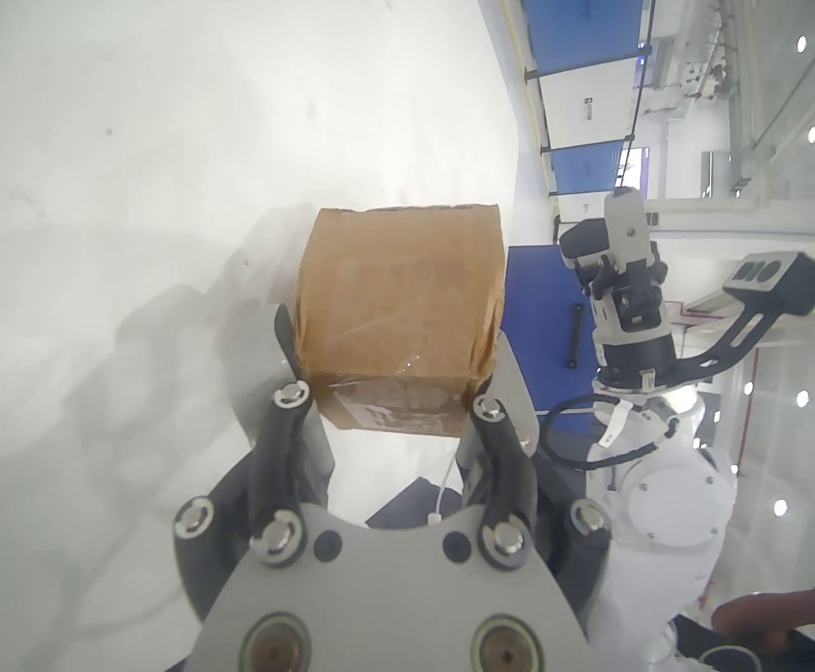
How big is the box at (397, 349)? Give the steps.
Physical size: about 9.2 cm
Edge pixels: (394, 430), (403, 208)
Size in the image = sqrt((403 - 394)^2 + (430 - 208)^2) = 222 px
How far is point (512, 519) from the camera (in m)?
0.063
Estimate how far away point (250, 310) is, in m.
0.149
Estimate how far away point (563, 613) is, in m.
0.050
